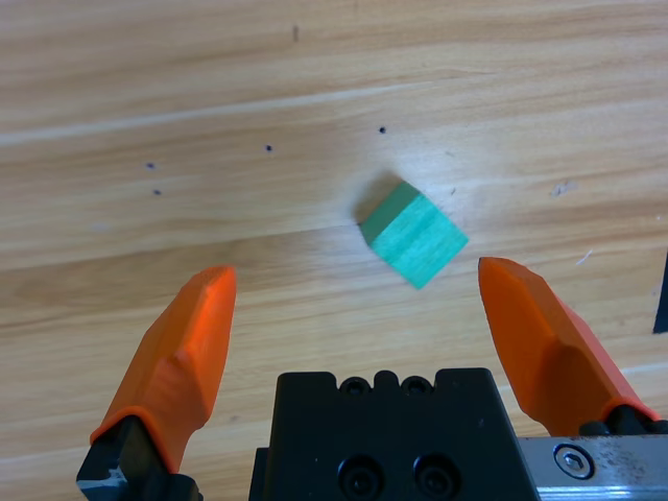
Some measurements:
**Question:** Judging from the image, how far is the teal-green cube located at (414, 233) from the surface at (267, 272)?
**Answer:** 9.9 centimeters

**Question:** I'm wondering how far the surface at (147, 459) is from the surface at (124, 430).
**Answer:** 0.8 centimeters

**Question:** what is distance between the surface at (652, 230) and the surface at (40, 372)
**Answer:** 42.4 centimeters

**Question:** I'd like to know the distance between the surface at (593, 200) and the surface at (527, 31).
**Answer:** 11.3 centimeters

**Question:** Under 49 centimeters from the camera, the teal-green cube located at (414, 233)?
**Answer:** yes

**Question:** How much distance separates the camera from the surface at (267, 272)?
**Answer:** 26.4 centimeters

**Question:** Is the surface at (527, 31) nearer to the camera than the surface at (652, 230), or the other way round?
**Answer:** the surface at (527, 31)

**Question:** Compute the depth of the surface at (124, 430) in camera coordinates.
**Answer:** 7.5 centimeters

